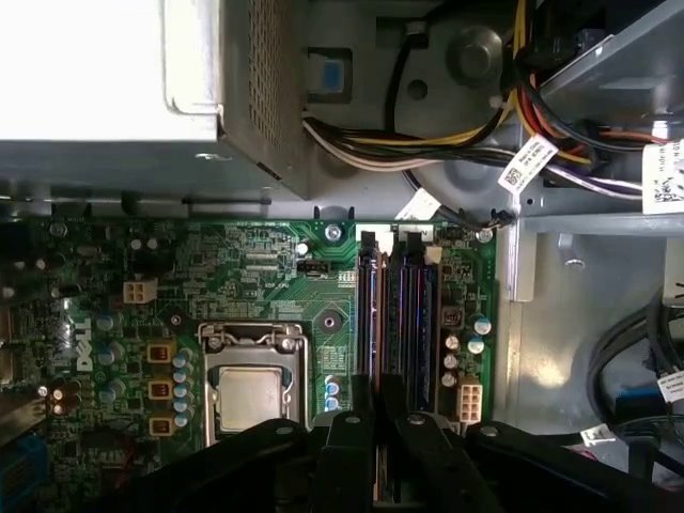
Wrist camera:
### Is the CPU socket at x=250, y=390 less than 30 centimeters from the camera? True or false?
True.

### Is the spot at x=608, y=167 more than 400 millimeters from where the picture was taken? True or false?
False.

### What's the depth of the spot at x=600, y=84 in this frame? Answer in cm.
14.4 centimeters.

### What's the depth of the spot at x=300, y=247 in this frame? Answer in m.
0.193 meters.

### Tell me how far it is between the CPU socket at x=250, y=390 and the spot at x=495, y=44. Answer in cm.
20.8 centimeters.

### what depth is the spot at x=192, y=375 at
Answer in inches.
8.1 inches.

